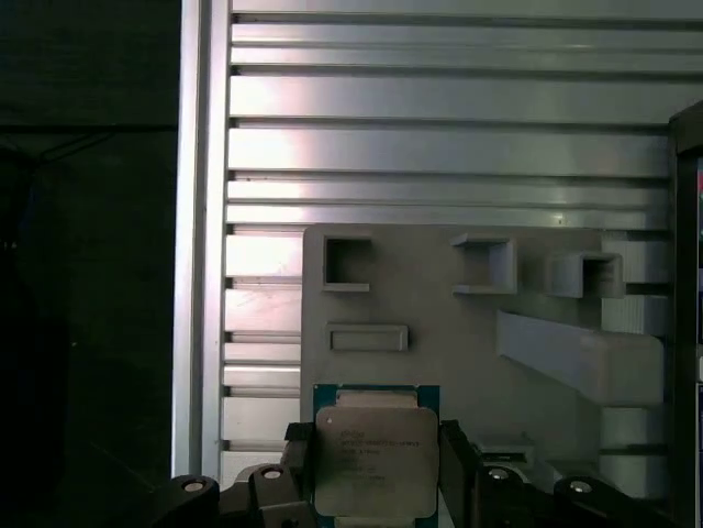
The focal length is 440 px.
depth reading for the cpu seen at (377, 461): 15.0 cm
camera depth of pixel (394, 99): 32.6 cm
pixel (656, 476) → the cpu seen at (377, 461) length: 29.0 cm
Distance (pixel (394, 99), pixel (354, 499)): 27.4 cm
